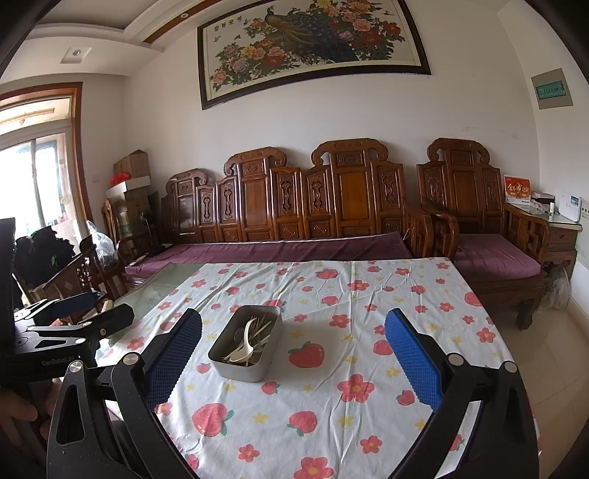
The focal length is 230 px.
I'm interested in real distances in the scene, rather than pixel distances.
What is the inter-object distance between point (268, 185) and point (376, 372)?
143.2cm

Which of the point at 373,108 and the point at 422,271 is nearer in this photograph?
the point at 422,271

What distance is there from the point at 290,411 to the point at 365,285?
467mm

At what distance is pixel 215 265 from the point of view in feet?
3.33

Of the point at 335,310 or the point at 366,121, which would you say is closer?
the point at 335,310

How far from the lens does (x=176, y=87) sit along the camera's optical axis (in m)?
1.53

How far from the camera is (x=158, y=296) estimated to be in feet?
2.62

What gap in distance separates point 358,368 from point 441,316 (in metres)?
0.27

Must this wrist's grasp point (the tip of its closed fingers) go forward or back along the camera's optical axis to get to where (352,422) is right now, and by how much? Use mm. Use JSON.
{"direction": "forward", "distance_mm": 159}

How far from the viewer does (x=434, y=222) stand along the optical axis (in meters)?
0.96

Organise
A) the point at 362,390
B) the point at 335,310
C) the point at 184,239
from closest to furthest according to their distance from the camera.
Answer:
the point at 362,390
the point at 335,310
the point at 184,239

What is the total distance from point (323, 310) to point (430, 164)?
1.26m

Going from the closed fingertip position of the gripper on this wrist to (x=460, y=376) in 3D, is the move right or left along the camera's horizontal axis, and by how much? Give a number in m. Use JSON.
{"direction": "right", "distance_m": 0.060}

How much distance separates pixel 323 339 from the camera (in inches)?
19.82

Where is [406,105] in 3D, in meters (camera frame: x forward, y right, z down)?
(1.174, 0.769, -0.972)

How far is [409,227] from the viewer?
116.8 centimetres

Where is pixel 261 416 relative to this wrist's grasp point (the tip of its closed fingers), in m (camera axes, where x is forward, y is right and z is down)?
(0.194, -0.059, 0.264)

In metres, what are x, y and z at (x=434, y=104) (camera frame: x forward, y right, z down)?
(1.101, 0.974, -0.994)

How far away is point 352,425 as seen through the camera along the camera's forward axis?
0.931ft

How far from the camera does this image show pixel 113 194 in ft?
5.34

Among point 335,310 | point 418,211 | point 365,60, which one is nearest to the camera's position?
point 335,310

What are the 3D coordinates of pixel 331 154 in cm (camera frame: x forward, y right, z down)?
(141.2, 25.5, -62.6)

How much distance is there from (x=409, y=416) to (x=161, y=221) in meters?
2.31

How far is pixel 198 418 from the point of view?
312 millimetres

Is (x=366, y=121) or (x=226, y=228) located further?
(x=226, y=228)

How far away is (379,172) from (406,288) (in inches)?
37.96

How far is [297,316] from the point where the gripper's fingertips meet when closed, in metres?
0.49
